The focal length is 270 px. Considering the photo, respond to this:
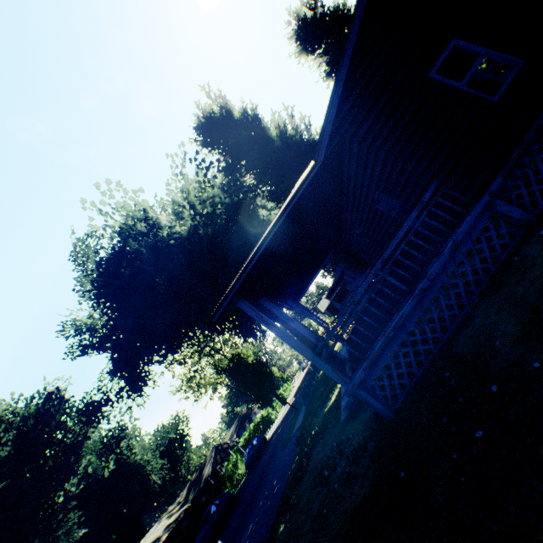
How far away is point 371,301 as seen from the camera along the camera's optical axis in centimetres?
1466

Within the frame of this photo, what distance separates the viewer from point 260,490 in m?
15.1

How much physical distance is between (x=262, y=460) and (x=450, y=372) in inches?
1015

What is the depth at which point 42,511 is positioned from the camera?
92.3 feet

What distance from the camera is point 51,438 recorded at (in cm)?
2589

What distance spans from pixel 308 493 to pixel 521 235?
8.40m

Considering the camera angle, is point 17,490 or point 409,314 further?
point 17,490

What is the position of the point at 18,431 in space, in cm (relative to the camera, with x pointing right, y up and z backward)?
(-2387, -1508, -2559)

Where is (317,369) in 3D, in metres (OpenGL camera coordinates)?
(4.98, -10.55, -29.22)

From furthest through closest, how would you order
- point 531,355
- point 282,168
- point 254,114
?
point 254,114 > point 282,168 > point 531,355

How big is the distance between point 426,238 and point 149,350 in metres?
30.7

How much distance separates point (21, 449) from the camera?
23.8 meters

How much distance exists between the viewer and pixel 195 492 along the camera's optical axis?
38594 mm

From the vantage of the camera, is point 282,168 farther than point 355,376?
Yes

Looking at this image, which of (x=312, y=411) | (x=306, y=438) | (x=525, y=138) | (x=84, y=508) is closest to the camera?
(x=525, y=138)

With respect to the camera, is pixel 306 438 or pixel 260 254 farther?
pixel 306 438

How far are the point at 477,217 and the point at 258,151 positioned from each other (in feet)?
51.1

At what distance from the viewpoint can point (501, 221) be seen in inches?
226

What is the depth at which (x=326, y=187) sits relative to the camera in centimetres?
817

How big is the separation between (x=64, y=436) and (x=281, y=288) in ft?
100

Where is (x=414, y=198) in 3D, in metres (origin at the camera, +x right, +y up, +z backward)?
(3.88, 1.99, -7.37)

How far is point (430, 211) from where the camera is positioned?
7.49 metres

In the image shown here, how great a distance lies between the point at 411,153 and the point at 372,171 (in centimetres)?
128
